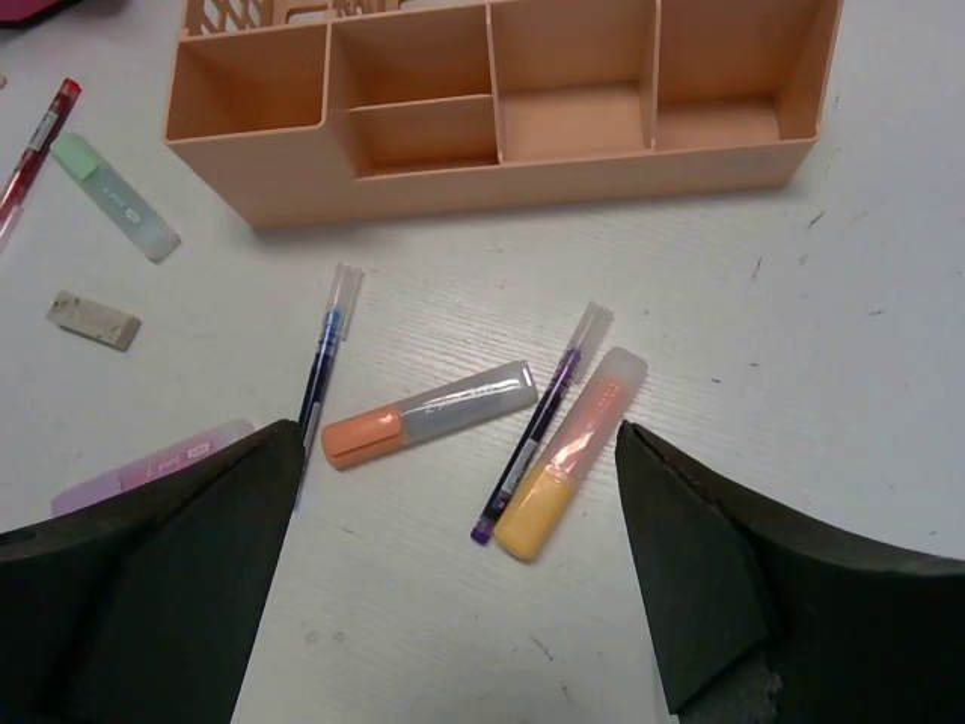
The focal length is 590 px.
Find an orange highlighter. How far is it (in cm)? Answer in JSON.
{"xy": [537, 506], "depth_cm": 28.8}
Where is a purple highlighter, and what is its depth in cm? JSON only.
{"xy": [178, 453], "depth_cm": 32.4}
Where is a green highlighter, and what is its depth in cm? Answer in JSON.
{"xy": [76, 154], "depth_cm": 38.5}
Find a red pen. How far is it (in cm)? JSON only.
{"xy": [11, 202], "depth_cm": 39.5}
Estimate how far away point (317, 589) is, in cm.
30.7
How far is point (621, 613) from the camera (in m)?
0.286
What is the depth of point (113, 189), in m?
0.375
